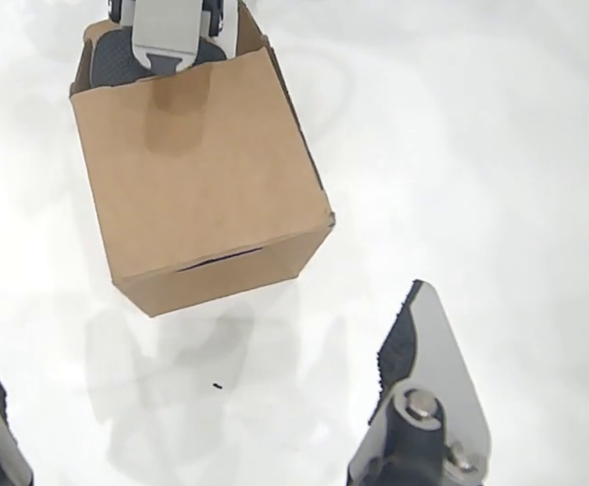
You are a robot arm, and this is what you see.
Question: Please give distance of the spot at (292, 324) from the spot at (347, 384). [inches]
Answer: 1.5

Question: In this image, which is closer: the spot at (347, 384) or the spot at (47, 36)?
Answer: spot at (347, 384)

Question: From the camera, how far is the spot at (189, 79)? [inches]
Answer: 6.4

